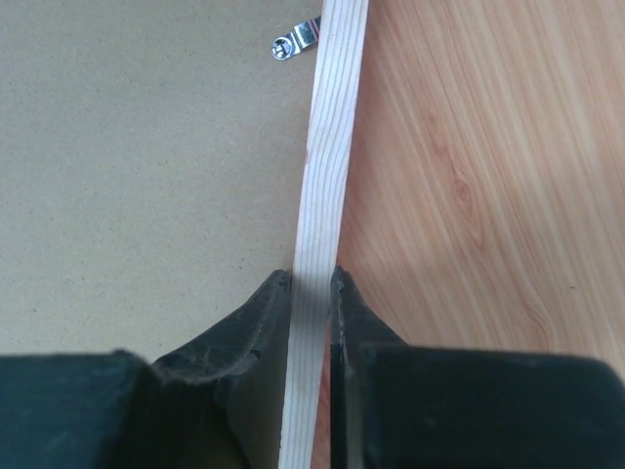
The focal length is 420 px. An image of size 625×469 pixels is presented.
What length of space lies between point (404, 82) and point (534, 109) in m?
0.05

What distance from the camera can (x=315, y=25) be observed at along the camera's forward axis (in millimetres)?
142

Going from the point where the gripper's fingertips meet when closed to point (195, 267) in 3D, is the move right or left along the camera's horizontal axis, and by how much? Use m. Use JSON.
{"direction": "left", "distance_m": 0.043}

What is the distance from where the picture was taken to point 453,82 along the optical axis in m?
0.15

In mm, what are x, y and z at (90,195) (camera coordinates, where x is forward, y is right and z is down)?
(164, -86, -15)

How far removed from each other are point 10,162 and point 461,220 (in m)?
0.18

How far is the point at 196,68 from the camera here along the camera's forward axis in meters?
0.15

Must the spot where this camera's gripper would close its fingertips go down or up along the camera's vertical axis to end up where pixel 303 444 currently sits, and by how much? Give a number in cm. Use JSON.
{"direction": "down", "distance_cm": 6.2}

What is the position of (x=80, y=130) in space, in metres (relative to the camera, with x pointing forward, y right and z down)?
(0.160, -0.088, -0.040)

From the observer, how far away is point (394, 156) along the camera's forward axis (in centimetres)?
15.4

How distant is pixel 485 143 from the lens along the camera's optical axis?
150mm

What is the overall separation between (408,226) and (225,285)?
7.5cm

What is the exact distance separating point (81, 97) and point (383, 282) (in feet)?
0.44

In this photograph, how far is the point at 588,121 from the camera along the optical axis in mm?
146

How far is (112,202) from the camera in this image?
0.16m

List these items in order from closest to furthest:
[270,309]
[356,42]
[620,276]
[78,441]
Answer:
1. [78,441]
2. [270,309]
3. [356,42]
4. [620,276]

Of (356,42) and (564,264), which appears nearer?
(356,42)

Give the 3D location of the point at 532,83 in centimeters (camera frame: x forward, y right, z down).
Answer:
(14.6, 7.8, -5.4)

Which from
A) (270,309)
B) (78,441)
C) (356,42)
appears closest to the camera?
(78,441)

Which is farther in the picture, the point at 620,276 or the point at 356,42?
the point at 620,276

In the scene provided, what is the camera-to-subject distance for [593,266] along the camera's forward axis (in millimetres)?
154

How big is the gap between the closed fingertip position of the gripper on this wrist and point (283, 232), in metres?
0.02

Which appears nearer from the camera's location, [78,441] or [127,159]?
[78,441]

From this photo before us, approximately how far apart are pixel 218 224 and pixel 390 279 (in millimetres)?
69

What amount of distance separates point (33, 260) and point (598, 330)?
0.22m

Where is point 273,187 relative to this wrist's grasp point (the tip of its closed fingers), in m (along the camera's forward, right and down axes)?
(0.009, -0.012, -0.035)

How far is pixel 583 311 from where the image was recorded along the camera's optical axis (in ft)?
0.51
